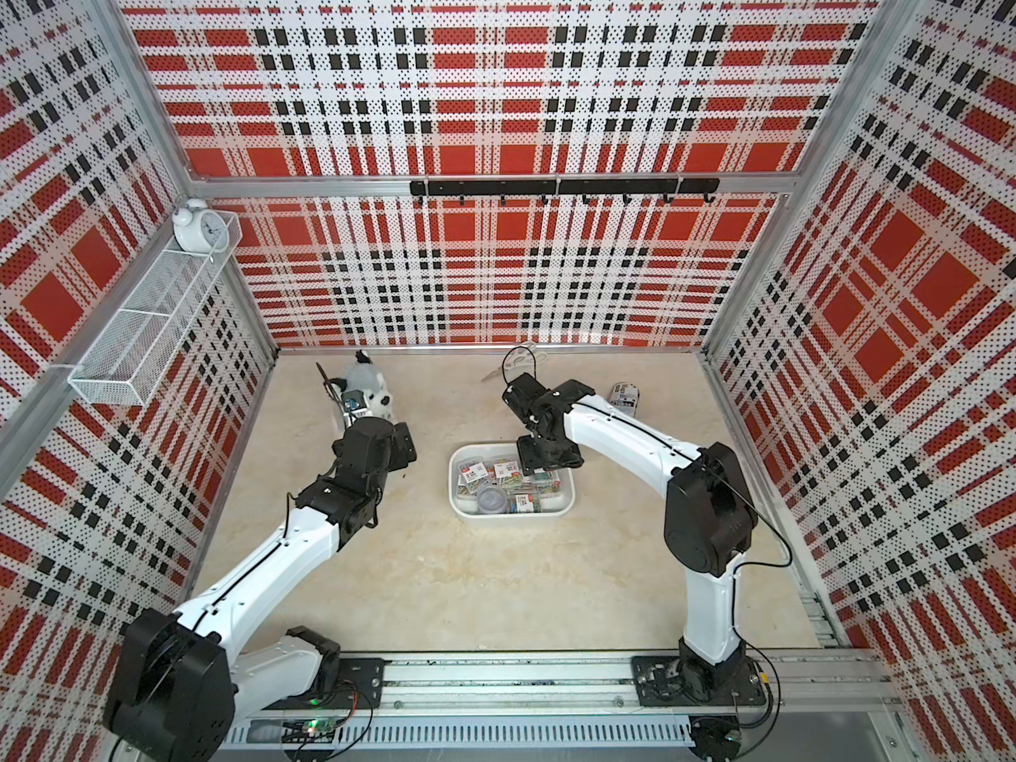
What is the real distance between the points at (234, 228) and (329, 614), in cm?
75.4
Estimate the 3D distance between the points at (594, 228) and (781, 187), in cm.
35.9
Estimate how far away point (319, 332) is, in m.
1.248
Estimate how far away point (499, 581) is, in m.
0.860
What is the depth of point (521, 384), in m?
0.758
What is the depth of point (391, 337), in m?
1.275
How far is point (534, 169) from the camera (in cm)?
91.5
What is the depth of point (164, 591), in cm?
85.3
